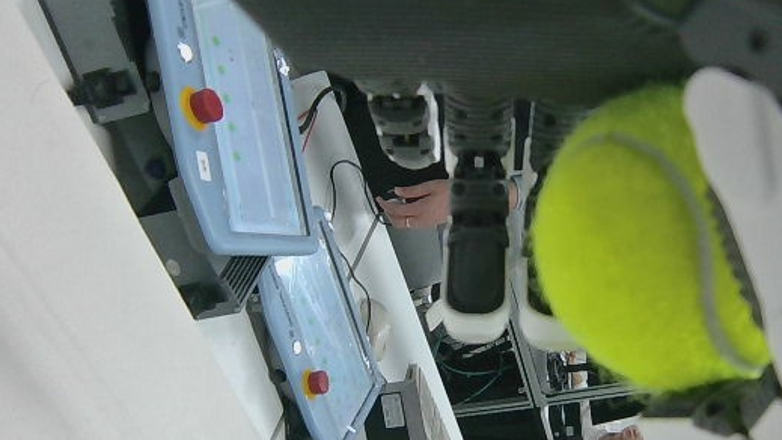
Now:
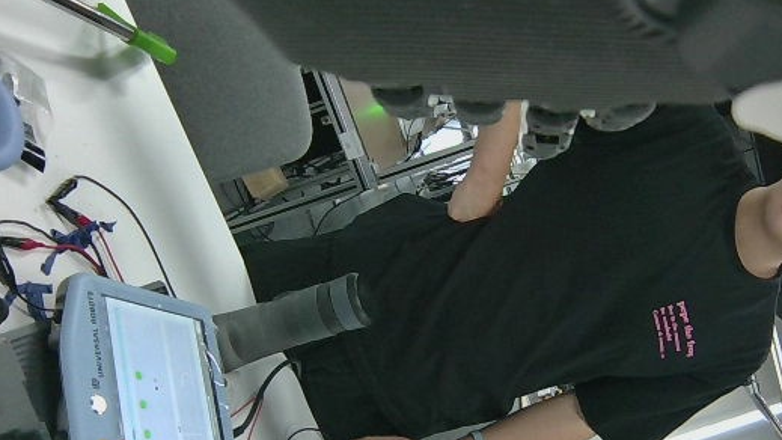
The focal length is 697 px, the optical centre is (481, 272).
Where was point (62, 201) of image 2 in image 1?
out of view
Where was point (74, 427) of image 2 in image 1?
[165, 66]
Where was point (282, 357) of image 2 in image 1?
[326, 81]
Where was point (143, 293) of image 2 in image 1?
out of view
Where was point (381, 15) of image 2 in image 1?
on the gripper
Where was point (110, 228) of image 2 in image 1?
out of view
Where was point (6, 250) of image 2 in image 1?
out of view
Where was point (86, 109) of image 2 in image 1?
out of view
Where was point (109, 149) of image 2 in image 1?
out of view
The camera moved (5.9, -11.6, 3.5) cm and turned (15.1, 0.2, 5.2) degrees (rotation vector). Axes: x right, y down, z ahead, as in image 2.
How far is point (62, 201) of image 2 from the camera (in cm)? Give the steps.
Match in image 1: out of view, so can't triangulate
Estimated depth ~ 78.1 cm
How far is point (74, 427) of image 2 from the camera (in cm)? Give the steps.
Match in image 1: (165, 66)
Lens distortion: small
Without the rotation = (165, 66) rotated by (-15.1, -0.2, -5.2) degrees = (165, 283)
Disparity in y = 283 - 427 = -144 px
Pixels from centre = 283 - 272 = 11 px
Depth = (focal length * move down - pixels from centre * move ahead) / disparity = (697 * (-11.6) - 11 * 3.5) / (-144) = (-8085.2 - 38.5) / (-144) = -8123.7 / (-144) = 56.4 cm
